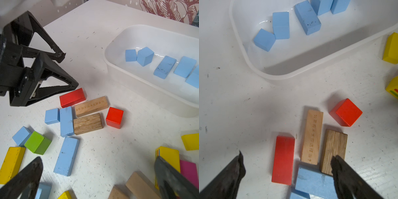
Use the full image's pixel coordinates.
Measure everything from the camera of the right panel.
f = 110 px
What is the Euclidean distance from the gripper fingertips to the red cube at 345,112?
Approximately 11.5 centimeters
